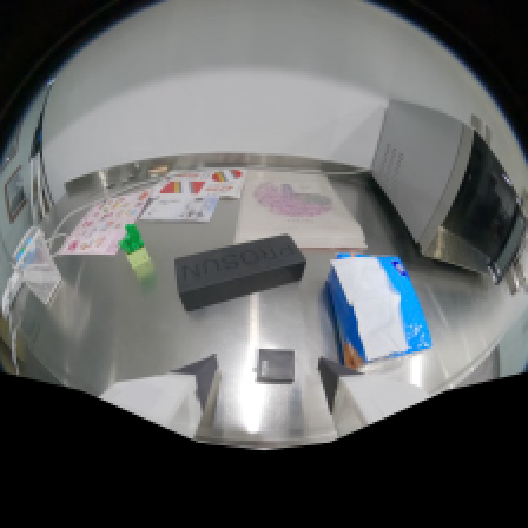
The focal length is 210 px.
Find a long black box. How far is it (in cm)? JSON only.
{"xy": [239, 269], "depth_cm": 23.2}
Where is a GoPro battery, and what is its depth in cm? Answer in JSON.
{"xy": [276, 364], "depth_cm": 18.5}
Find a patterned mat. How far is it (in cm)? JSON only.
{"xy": [295, 201], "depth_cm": 39.7}
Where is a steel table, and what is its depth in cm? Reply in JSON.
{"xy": [177, 342], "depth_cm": 20.3}
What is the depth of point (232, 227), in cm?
34.2
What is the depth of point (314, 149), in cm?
49.3
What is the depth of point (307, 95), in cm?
37.4
